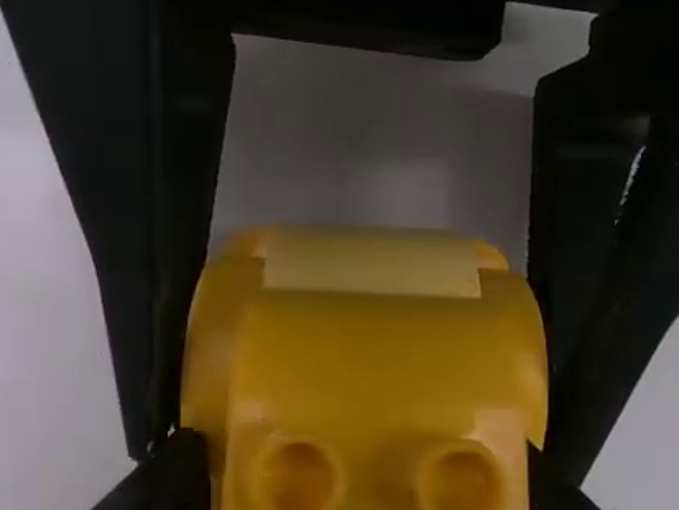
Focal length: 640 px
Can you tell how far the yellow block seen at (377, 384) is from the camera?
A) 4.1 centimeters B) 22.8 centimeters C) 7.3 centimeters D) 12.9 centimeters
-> C
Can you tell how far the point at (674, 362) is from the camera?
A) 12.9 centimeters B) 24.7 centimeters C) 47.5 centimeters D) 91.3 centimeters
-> A
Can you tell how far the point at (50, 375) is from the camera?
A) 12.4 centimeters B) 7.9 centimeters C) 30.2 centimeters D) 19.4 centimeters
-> A
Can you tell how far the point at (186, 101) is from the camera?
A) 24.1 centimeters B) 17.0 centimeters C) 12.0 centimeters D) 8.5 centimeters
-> D
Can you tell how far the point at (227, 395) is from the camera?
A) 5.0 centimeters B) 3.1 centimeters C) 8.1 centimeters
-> C
